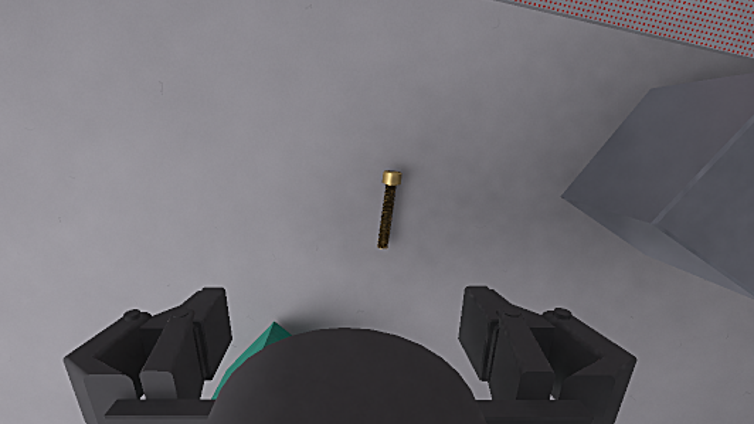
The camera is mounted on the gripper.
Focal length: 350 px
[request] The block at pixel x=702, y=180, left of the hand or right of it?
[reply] For the block at pixel x=702, y=180, it's right.
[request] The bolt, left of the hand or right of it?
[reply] For the bolt, it's right.
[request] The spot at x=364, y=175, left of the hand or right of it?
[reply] For the spot at x=364, y=175, it's right.
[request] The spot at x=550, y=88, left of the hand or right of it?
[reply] For the spot at x=550, y=88, it's right.
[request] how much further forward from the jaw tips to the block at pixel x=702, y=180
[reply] Roughly 0.006 meters.
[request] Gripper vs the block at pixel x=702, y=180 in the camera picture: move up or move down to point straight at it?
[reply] Go up.
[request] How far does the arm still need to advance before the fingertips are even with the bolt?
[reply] The bolt: 0.059 meters.
